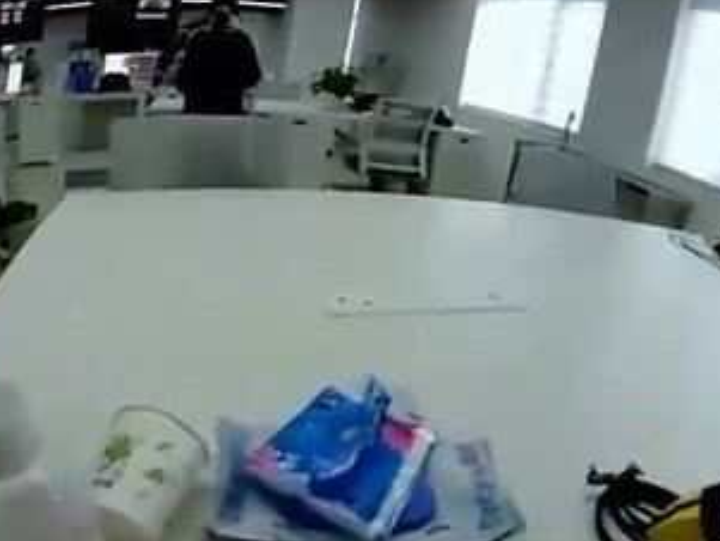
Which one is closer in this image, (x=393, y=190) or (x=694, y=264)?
(x=694, y=264)

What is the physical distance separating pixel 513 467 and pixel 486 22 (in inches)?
185.94

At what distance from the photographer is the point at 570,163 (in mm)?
1693

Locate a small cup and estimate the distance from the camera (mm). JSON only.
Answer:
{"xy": [147, 472], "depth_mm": 260}

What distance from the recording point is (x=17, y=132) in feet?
14.060

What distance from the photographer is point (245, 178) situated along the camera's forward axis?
117.5cm

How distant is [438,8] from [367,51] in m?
1.677

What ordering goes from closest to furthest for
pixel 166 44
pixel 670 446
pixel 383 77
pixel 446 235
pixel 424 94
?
pixel 670 446 → pixel 446 235 → pixel 166 44 → pixel 424 94 → pixel 383 77

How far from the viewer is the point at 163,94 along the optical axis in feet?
10.085

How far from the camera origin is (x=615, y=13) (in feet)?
9.062

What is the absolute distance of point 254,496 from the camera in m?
0.303

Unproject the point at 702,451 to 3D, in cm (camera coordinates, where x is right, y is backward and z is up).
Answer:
(35.9, -41.6, -17.8)

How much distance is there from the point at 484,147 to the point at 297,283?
10.637 feet

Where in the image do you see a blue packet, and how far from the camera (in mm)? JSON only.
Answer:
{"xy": [352, 458], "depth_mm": 321}

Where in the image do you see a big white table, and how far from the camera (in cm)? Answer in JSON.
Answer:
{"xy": [345, 259], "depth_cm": 77.0}

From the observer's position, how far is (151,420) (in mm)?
292

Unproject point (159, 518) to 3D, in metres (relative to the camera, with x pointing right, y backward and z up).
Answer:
(-0.120, -0.249, -0.137)

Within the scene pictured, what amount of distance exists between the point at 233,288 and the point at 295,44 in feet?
18.629

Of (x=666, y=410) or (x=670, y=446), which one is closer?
(x=670, y=446)

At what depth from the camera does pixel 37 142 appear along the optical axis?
14.351ft
